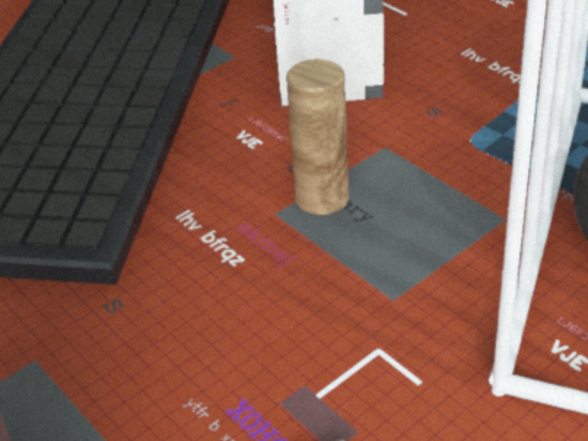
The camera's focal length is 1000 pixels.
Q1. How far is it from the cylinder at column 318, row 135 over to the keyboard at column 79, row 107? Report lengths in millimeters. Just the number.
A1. 160

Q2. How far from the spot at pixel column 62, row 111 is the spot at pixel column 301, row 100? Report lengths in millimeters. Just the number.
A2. 164

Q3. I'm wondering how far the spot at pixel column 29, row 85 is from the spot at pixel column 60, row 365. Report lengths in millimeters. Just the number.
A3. 203

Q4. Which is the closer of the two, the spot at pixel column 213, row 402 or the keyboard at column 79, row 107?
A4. spot at pixel column 213, row 402

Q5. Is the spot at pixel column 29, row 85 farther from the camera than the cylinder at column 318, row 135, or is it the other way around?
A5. spot at pixel column 29, row 85

